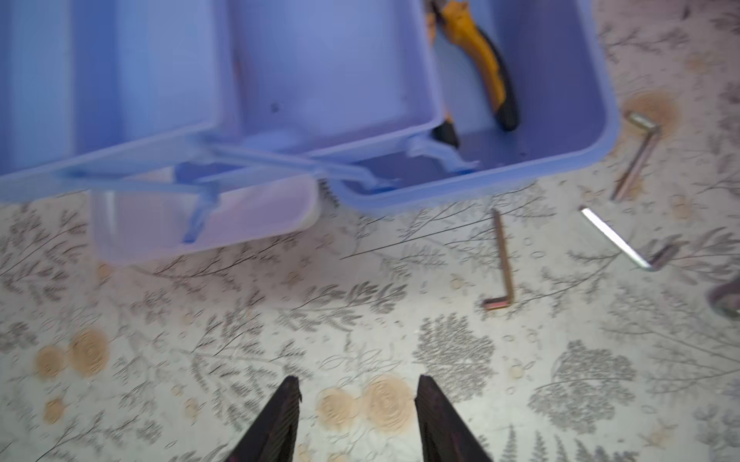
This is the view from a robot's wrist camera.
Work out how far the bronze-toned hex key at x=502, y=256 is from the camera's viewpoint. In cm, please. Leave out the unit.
19.9
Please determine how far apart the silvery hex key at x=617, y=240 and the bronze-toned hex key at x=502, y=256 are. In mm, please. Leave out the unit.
83
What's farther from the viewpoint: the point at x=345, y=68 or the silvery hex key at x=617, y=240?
silvery hex key at x=617, y=240
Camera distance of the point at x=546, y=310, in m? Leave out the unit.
0.193
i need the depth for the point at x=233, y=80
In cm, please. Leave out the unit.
11.0
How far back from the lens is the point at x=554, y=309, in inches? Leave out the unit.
7.6
